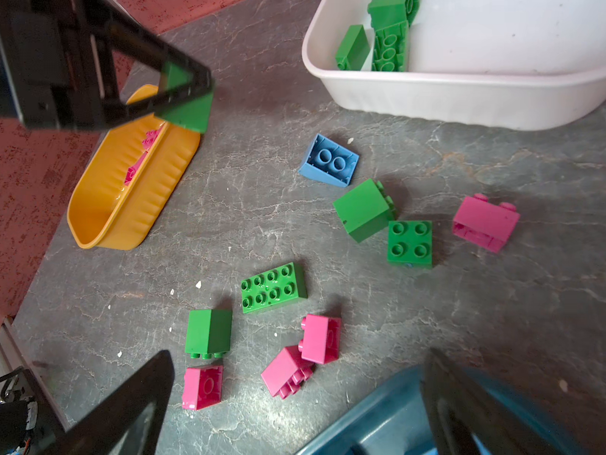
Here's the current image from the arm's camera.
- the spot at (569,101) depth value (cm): 16.1
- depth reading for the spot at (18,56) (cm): 10.6
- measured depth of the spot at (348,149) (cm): 27.2
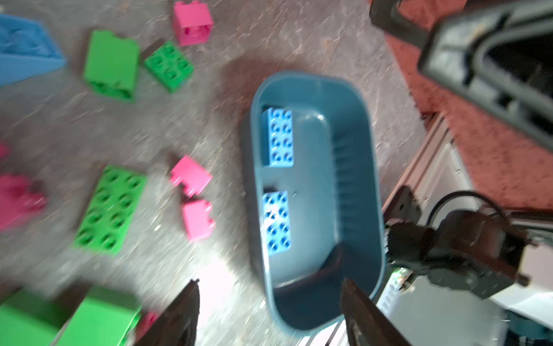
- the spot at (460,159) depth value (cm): 51.4
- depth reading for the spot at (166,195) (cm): 20.9
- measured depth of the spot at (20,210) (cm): 14.0
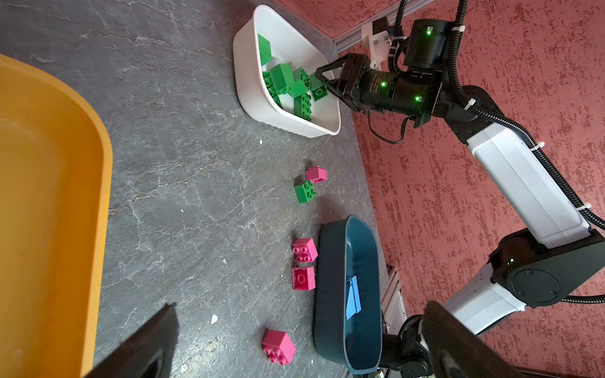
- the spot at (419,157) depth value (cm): 76.1
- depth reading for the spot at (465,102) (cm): 32.4
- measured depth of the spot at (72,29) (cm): 21.9
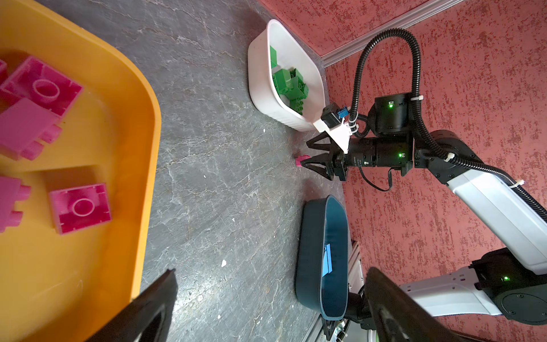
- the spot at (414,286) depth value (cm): 42.6
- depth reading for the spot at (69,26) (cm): 13.1
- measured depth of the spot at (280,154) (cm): 43.4
